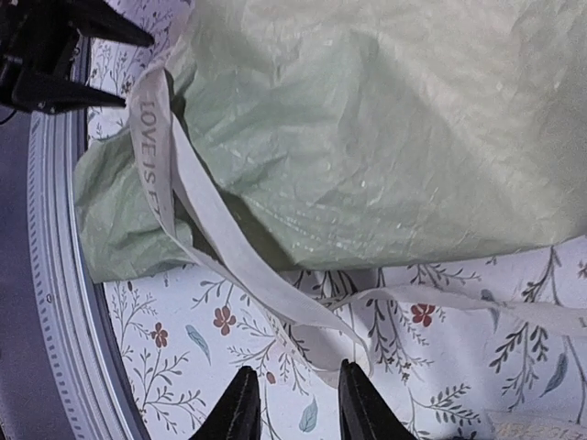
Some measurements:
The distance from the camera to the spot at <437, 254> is 117 millimetres.
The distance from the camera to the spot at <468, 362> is 140 millimetres.
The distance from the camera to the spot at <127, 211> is 183 millimetres.
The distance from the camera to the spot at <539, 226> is 95 millimetres.
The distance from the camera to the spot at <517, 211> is 98 millimetres.
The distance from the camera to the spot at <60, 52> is 167 millimetres.
